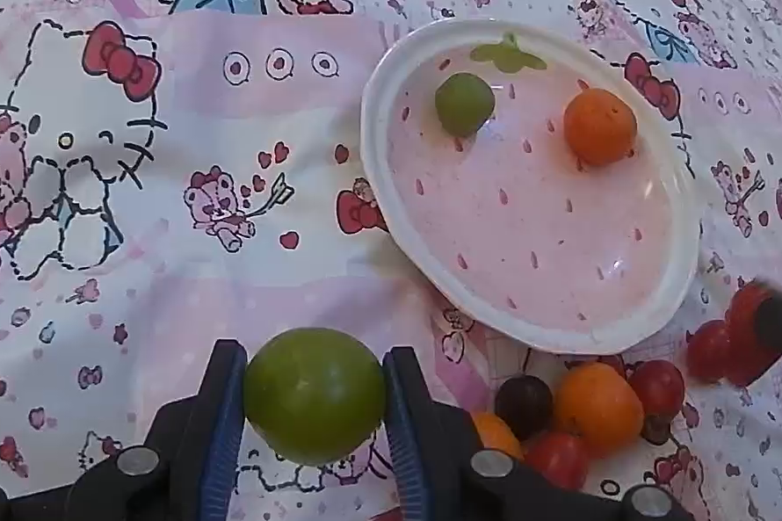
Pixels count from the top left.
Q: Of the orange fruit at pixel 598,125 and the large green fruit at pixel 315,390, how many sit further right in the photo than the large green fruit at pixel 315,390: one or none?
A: One
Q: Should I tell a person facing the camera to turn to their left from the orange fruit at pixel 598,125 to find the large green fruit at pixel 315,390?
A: No
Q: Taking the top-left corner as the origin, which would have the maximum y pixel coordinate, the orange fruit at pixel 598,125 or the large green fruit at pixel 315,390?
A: The large green fruit
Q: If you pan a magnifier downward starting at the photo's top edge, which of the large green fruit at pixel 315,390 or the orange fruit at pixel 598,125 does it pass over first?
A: The orange fruit
